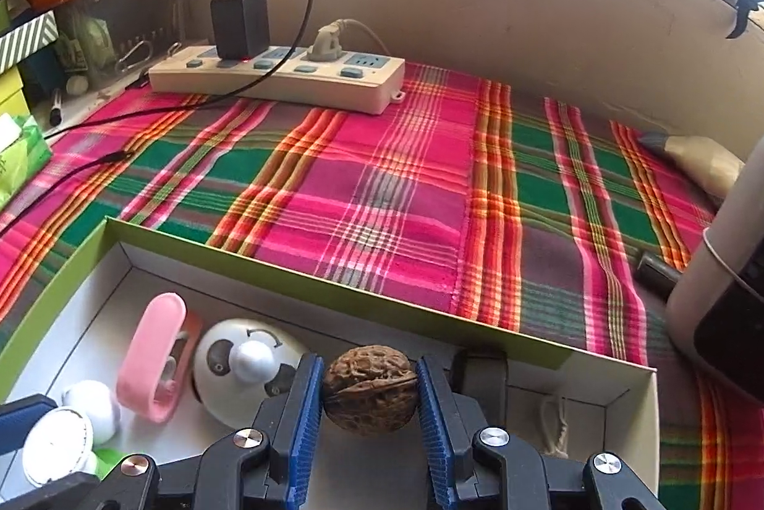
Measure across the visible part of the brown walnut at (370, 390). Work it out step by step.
Actual span ≈ 2.7 cm
Edge pixels: (366, 345), (374, 433)
Apparent span = √((374 - 366)² + (433 - 345)²) = 88 px
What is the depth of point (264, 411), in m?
0.093
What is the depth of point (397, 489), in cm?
11.5
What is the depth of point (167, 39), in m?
0.413
